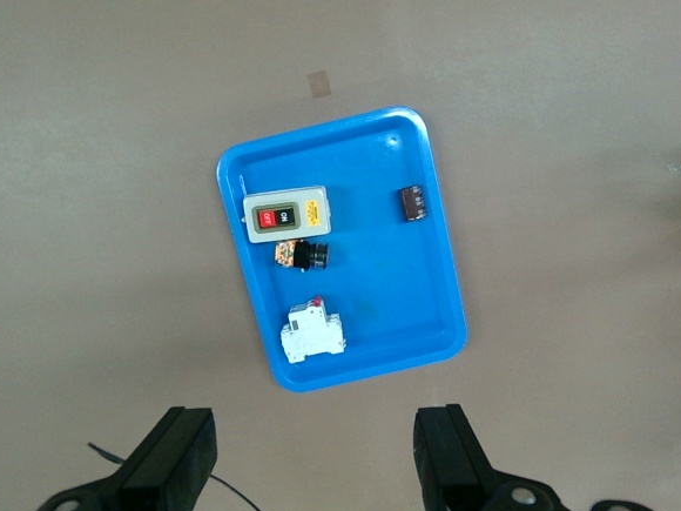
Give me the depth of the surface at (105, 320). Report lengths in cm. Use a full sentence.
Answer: Measured from the camera, the surface at (105, 320) is 62.1 centimetres away.
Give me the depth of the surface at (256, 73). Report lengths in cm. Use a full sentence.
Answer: Measured from the camera, the surface at (256, 73) is 56.4 centimetres away.
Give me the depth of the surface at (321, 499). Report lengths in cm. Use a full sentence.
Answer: Measured from the camera, the surface at (321, 499) is 67.4 centimetres away.
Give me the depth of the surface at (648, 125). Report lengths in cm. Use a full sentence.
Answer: Measured from the camera, the surface at (648, 125) is 57.8 centimetres away.
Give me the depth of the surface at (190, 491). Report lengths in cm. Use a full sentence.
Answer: Measured from the camera, the surface at (190, 491) is 16.0 centimetres away.
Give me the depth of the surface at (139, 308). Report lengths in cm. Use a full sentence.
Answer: Measured from the camera, the surface at (139, 308) is 61.8 centimetres away.
